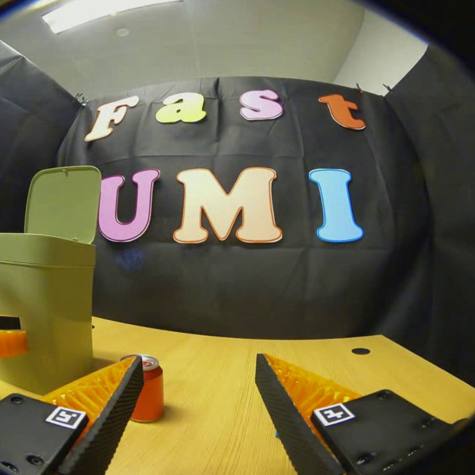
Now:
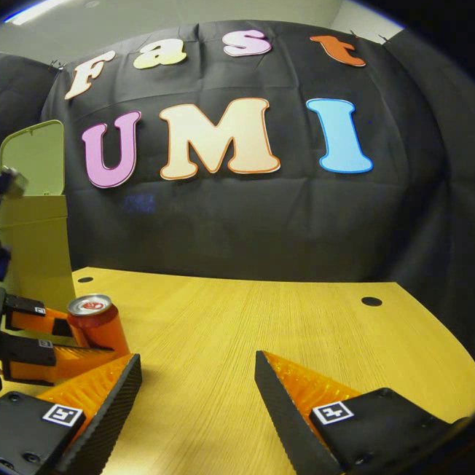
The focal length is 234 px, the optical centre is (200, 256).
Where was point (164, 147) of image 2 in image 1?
[178, 210]
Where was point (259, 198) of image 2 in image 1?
[262, 265]
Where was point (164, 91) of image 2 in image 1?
[182, 151]
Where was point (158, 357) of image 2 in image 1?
[175, 399]
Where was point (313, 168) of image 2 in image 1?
[311, 238]
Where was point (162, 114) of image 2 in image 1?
[179, 175]
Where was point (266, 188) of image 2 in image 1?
[268, 256]
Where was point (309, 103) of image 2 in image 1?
[311, 174]
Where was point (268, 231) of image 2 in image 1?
[267, 295]
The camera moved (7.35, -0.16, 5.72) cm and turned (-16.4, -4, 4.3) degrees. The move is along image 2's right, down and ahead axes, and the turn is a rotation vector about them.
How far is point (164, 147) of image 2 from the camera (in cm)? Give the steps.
In image 1: (178, 210)
Lens distortion: too large to triangulate
Estimated depth ≈ 69.7 cm
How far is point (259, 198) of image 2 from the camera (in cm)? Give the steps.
In image 1: (262, 265)
Lens distortion: too large to triangulate
Estimated depth ≈ 65.4 cm
